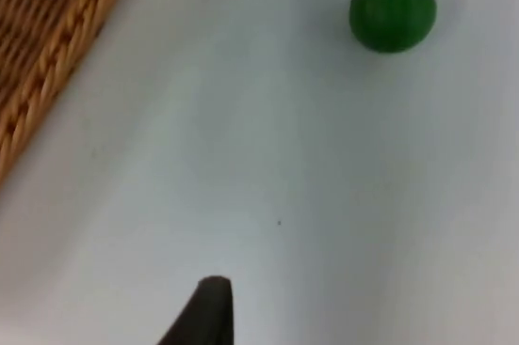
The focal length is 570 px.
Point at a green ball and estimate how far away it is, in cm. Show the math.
Pixel: (394, 4)
Opposite edges: (349, 10), (436, 10)
Size in pixels = 436 - 349 = 87 px
Physical size ≈ 4.3 cm
Distance from the camera = focal length × physical size / size in pixels = 570 × 4.3 / 87 = 28.2 cm
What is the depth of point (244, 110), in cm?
32.3
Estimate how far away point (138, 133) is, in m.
0.323
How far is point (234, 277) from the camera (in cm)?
31.8
